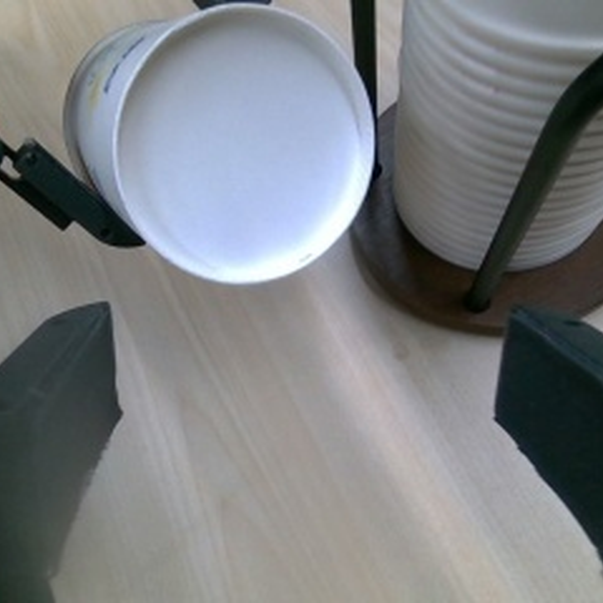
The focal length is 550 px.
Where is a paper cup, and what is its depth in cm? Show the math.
Pixel: (219, 121)
Edges: (130, 225), (326, 37)
Apparent size = sqrt((326 - 130)**2 + (225 - 37)**2) = 272 px
Actual size ~ 5.2 cm
Depth = focal length * actual size / apparent size = 550 * 5.2 / 272 = 10.5 cm
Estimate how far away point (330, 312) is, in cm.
20.6
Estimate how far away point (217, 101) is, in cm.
10.4
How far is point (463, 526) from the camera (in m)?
0.174
